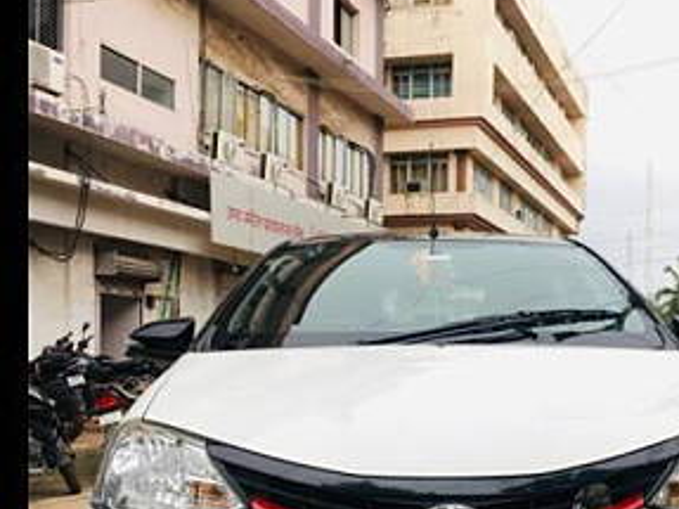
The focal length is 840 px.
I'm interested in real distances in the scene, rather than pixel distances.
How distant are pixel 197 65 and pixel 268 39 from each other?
2.28 m

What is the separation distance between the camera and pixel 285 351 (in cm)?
207

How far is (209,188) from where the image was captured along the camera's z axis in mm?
12968

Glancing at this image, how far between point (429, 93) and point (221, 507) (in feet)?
92.6

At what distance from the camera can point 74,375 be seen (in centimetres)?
698

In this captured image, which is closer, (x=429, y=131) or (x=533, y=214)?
(x=429, y=131)

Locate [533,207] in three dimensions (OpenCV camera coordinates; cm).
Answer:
(849, -210, 3674)

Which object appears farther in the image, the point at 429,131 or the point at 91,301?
the point at 429,131

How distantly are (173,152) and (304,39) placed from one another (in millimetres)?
4163

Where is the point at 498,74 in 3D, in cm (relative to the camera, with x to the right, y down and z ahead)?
(552, -617, 2977)

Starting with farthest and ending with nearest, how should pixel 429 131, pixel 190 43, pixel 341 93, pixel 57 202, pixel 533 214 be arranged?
pixel 533 214 > pixel 429 131 > pixel 341 93 > pixel 190 43 > pixel 57 202

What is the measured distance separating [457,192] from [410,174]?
6.20 feet

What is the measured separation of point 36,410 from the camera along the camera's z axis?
6.14 m

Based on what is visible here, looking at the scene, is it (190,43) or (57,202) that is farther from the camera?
(190,43)

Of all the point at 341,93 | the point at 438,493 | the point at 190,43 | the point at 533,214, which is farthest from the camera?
the point at 533,214

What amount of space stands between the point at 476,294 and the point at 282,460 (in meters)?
1.08

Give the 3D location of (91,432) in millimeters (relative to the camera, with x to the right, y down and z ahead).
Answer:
(-2739, 1984, 9576)

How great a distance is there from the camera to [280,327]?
2276 millimetres

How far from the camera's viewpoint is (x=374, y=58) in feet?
64.3

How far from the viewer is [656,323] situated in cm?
225

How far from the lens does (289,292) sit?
2.52 metres

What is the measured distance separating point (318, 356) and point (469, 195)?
26446mm

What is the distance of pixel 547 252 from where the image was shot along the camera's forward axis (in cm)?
269
